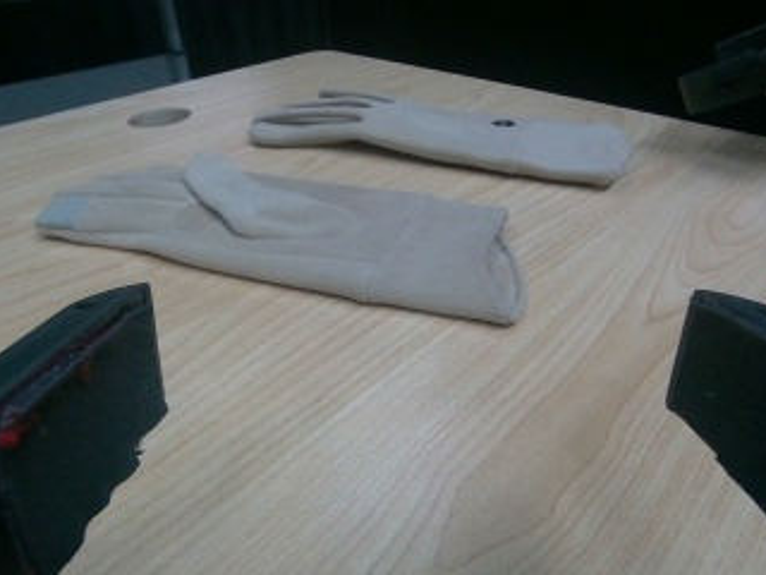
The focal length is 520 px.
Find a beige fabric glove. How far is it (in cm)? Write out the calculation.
Position in the image: (539, 149)
Opposite edges: (259, 113), (625, 157)
Apparent size = √((625 - 259)² + (157 - 113)²) = 369 px
Real size ≈ 24.3 cm
Distance = focal length · real size / apparent size = 520 · 24.3 / 369 = 34.2 cm
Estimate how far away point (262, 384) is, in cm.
18.0
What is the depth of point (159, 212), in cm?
28.6
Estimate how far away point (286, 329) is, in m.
0.203
